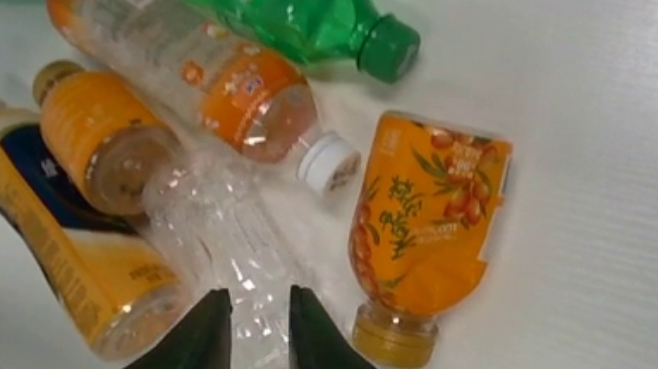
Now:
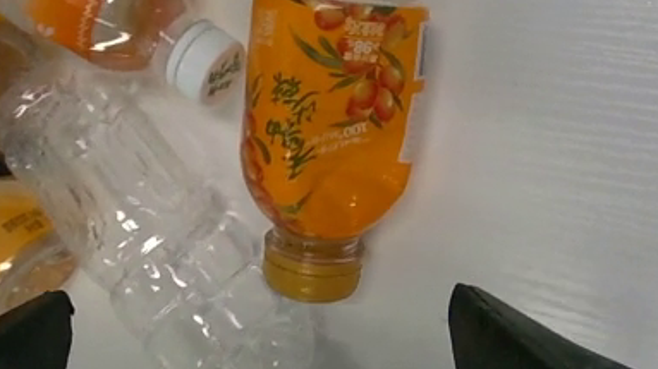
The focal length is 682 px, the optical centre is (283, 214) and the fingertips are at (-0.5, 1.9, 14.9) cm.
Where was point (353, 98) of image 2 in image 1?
[450, 203]
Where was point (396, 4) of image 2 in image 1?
[491, 137]
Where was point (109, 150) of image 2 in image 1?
[237, 222]
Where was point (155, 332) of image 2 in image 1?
out of view
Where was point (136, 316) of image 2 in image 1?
[239, 362]
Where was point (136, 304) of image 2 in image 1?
[243, 351]
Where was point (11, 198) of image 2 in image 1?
[137, 253]
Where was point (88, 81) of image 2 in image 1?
[223, 169]
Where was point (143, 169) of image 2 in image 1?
[263, 241]
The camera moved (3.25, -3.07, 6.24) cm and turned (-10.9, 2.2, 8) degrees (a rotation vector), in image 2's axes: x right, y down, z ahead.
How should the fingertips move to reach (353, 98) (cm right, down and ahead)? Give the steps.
Same point in image 1: (450, 203)
Lens distortion: small
With the camera's turn undone = (450, 203) rotated by (10.9, -2.2, -8) degrees = (414, 50)
Disparity in x = 414 − 353 = 61 px
Pixels from centre = 414 − 283 = 131 px
Depth = (focal length × move right − pixels from centre × move ahead) ÷ disparity = (682 × 3.25 − 131 × 6.24) ÷ 61 = (2216.5 − 817.44) ÷ 61 = 1399.06 ÷ 61 = 22.9 cm
Right of the camera = (x − centre x) × depth ÷ focal length = (353 − 283) × 22.9 ÷ 682 = 2.4 cm
Down from the camera = (y − centre y) × depth ÷ focal length = (98 − 214) × 22.9 ÷ 682 = -3.9 cm
From the fingertips = (right, down, depth) − fingertips = (2.4, -3.9, 22.9) − (-0.5, 1.9, 14.9) = (2.9, -5.8, 8.0) cm
Would the fingertips close on that exact spot? no
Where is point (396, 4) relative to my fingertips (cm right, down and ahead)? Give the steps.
Same point in image 1: (491, 137)
Lens distortion: small
With the camera's turn undone = (491, 137) rotated by (10.9, -2.2, -8) degrees = (449, -25)
Disparity in x = 449 − 396 = 53 px
Pixels from centre = 449 − 283 = 166 px
Depth = (focal length × move right − pixels from centre × move ahead) ÷ disparity = (682 × 3.25 − 166 × 6.24) ÷ 53 = (2216.5 − 1035.84) ÷ 53 = 1180.66 ÷ 53 = 22.3 cm
Right of the camera = (x − centre x) × depth ÷ focal length = (396 − 283) × 22.3 ÷ 682 = 3.7 cm
Down from the camera = (y − centre y) × depth ÷ focal length = (4 − 214) × 22.3 ÷ 682 = -6.9 cm
From the fingertips = (right, down, depth) − fingertips = (3.7, -6.9, 22.3) − (-0.5, 1.9, 14.9) = (4.2, -8.8, 7.4) cm
Would the fingertips close on that exact spot? no
